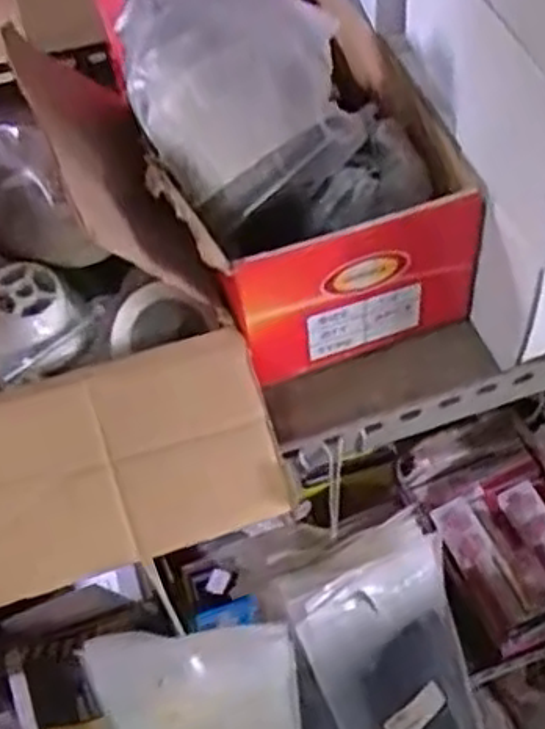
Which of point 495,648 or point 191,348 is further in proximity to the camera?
point 495,648

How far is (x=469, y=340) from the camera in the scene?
0.581 metres

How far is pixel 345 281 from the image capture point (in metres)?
0.506

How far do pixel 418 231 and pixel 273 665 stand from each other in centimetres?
25.1

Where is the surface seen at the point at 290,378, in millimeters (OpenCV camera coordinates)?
(12, 9, 554)

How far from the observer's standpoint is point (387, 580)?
21.26 inches

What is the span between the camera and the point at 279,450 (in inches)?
20.06

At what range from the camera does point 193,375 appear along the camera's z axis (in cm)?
50.1

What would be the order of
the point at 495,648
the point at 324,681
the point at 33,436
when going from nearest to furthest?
the point at 33,436 → the point at 324,681 → the point at 495,648

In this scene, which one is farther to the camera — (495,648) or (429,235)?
(495,648)

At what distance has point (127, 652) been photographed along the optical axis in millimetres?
486

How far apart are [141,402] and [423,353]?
0.616ft

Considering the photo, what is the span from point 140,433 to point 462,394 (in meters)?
0.188

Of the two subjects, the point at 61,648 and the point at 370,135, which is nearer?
the point at 370,135

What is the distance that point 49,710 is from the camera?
36.60 inches

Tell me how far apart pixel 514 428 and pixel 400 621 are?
0.604 m

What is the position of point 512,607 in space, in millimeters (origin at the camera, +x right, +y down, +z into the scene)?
(263, 265, 958)

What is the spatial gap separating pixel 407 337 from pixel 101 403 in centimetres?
19.5

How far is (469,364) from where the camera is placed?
58.9 centimetres

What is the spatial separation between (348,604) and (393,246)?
8.29 inches

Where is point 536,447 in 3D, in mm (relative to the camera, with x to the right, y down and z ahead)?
(326, 103, 1086)

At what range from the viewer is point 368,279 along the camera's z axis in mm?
511

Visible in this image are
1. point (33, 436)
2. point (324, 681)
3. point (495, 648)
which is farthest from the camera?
point (495, 648)
